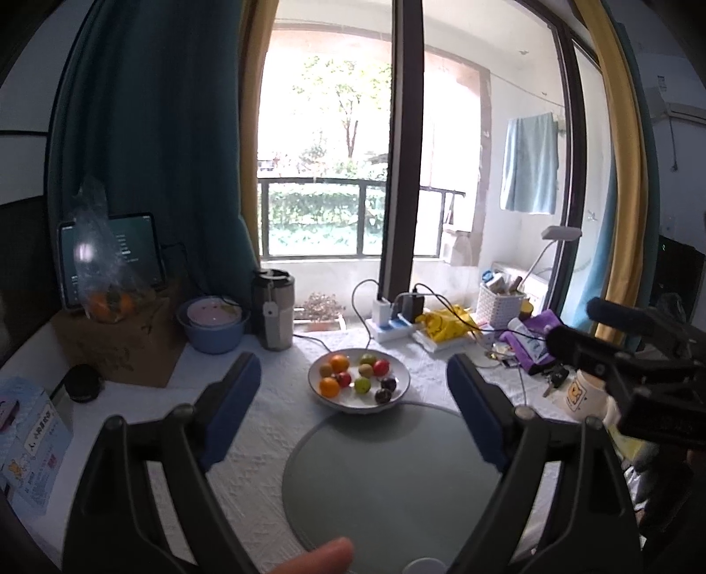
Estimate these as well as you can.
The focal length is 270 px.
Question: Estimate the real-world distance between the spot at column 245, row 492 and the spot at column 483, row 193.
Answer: 2.449 meters.

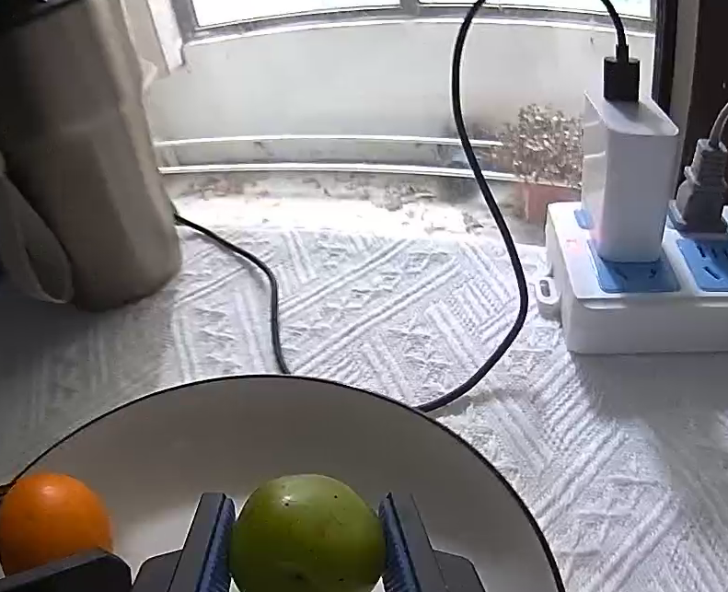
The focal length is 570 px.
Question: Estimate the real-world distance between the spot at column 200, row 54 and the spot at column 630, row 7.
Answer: 1.351 meters.

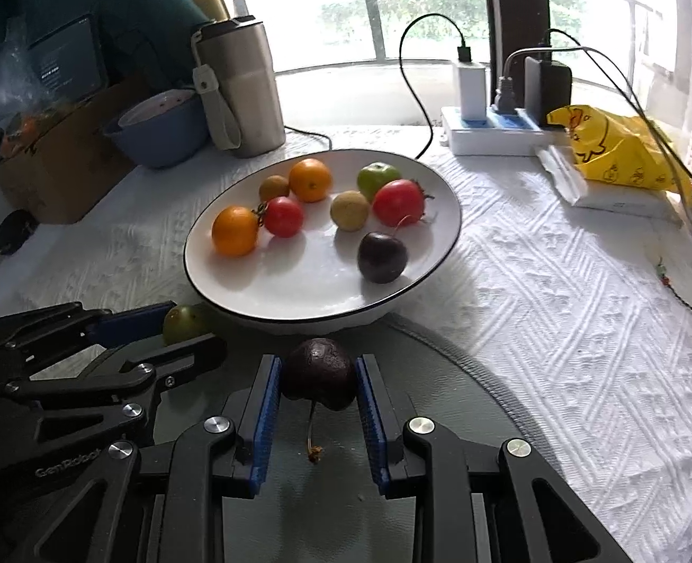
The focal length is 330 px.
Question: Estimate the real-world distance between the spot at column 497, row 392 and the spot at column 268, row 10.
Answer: 2.048 meters.

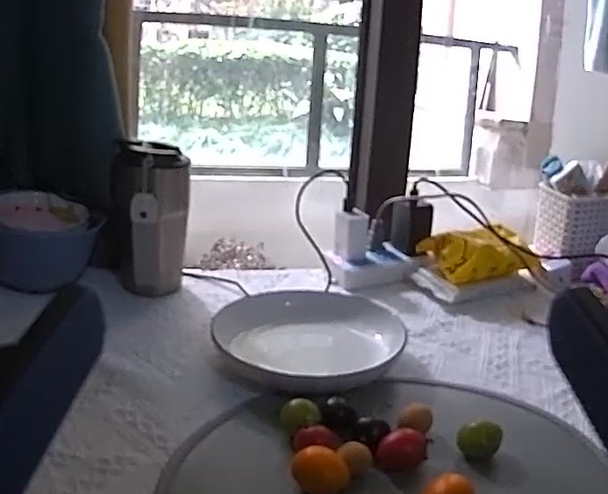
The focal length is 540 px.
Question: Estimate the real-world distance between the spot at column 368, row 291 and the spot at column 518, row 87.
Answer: 1.961 meters.

